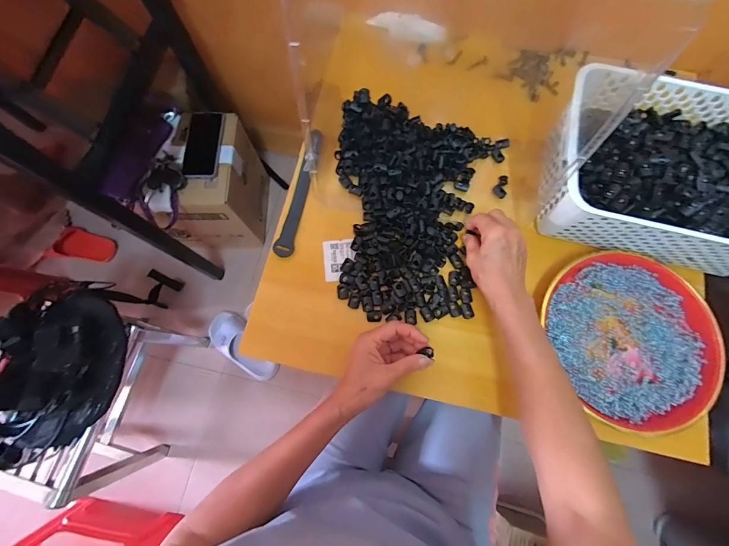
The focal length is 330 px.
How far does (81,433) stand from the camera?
58.4 cm

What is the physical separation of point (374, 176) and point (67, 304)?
0.648 metres

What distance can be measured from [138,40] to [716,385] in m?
0.982

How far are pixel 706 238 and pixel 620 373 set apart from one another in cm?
18.4

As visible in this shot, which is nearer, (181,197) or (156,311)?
(181,197)

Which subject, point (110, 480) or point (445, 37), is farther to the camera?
point (110, 480)

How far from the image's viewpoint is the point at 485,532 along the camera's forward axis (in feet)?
1.444

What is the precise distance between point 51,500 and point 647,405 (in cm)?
93.8

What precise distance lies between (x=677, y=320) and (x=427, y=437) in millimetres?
368

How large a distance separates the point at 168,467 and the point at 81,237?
2.395ft

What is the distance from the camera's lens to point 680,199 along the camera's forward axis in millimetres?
399

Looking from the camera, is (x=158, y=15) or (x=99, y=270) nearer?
(x=158, y=15)

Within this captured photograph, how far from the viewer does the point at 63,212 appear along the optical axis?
1.043 meters

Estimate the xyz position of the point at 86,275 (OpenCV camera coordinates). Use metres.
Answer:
(-0.862, 0.006, 1.033)

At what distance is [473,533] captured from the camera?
1.407ft

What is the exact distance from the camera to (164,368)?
0.933 metres

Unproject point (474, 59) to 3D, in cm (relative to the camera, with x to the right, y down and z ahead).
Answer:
(18.3, -35.7, 55.7)

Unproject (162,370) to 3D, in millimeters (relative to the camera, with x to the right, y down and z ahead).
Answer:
(-565, 272, 933)

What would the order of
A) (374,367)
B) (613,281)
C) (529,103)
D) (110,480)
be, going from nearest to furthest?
(374,367) → (613,281) → (529,103) → (110,480)

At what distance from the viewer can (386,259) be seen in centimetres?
45.6

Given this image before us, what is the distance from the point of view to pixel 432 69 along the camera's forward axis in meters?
0.551

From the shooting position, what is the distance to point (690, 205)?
0.395m

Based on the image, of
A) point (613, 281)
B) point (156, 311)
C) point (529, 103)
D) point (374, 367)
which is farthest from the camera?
point (156, 311)
